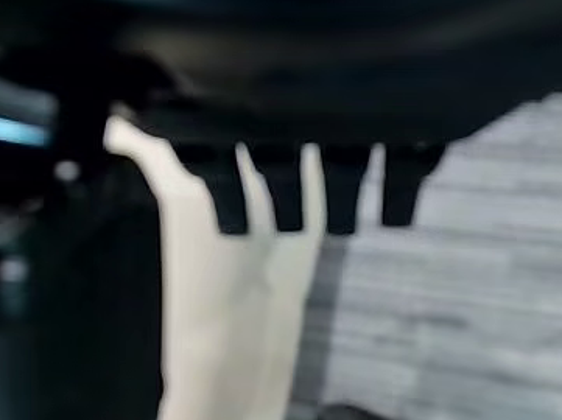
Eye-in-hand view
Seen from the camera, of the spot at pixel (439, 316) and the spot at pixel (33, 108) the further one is the spot at pixel (439, 316).
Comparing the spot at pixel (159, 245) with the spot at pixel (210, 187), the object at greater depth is the spot at pixel (210, 187).
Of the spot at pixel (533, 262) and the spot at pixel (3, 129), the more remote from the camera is the spot at pixel (533, 262).
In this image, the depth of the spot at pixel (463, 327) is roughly 615 millimeters.
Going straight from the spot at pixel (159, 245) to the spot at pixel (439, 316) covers 604 millimeters.
